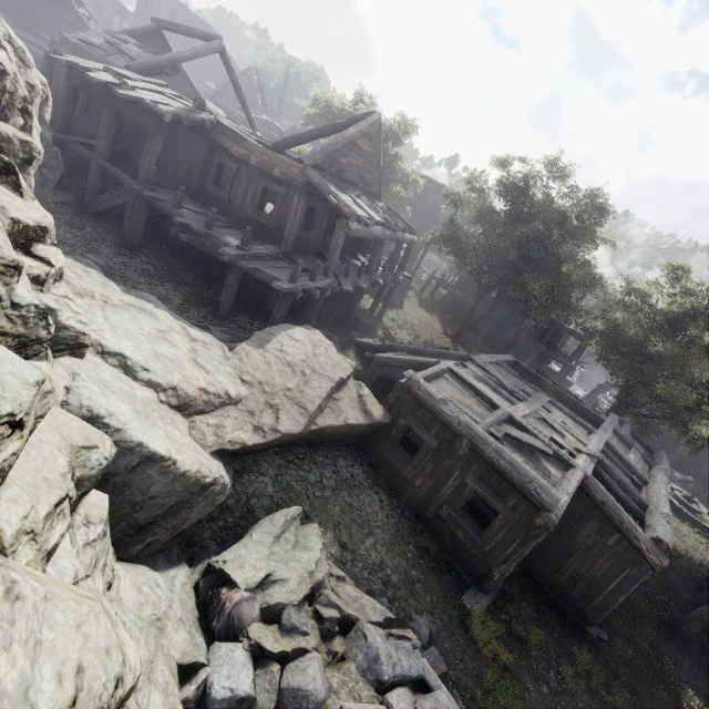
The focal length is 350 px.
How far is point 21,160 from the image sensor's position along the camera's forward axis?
6.17 meters

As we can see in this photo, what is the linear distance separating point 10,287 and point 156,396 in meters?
3.40

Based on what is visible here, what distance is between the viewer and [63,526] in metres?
2.83

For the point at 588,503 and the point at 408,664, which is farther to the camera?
the point at 588,503

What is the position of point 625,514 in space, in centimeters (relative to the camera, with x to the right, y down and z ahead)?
(663, 392, 868)

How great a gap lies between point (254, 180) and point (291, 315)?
220 inches

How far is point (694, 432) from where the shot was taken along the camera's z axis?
1363 centimetres

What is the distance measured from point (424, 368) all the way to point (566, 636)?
777 centimetres

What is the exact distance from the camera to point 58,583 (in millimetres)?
1495

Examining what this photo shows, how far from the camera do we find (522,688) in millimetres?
7145

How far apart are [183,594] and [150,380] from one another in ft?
10.9

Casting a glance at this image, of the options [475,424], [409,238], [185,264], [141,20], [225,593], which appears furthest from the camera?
[141,20]

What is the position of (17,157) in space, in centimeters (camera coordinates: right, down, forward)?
(-574, -334, 603)

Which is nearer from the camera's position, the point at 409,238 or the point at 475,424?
the point at 475,424

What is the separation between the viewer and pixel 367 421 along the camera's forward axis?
9.23 meters

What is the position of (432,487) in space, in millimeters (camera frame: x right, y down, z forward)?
(2041, 3489, 9266)

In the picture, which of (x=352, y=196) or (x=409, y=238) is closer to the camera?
(x=352, y=196)

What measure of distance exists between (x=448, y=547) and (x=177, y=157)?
56.3ft

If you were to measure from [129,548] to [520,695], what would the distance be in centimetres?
745

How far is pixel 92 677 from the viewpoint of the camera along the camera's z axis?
1238 millimetres

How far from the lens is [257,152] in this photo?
43.5ft

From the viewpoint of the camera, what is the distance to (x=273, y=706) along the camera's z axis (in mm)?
4332

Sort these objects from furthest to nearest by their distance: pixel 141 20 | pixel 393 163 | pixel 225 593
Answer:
1. pixel 141 20
2. pixel 393 163
3. pixel 225 593
